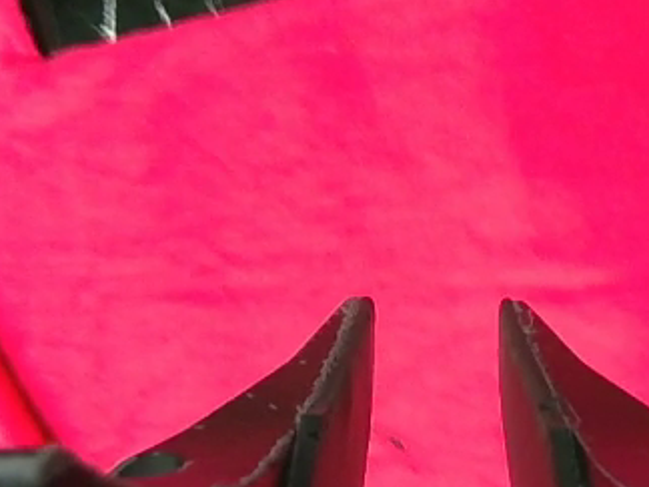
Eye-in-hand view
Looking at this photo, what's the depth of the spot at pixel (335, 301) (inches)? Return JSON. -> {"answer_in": 11.9}
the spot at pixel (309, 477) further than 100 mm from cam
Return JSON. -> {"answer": false}
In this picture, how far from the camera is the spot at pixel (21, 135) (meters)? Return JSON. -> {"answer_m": 0.359}
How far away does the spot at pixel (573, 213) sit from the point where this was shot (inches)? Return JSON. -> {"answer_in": 9.7}
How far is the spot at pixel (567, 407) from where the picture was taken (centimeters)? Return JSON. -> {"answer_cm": 9.0}
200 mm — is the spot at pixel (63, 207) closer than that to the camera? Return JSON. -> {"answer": false}
